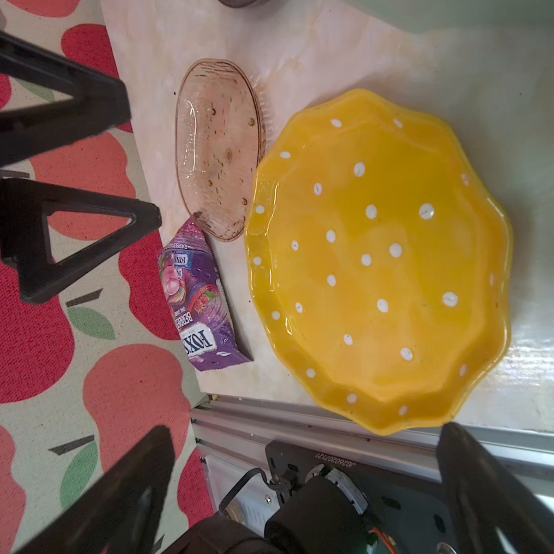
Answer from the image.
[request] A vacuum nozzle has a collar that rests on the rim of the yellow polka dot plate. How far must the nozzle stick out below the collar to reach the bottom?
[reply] Approx. 17 mm.
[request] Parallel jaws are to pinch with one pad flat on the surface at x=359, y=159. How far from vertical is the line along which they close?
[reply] Approx. 1 deg.
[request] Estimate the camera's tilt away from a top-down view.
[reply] Approx. 51 deg.
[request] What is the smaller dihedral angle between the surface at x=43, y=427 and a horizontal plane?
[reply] Approx. 88 deg.
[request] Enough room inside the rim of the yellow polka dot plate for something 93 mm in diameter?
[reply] Yes.
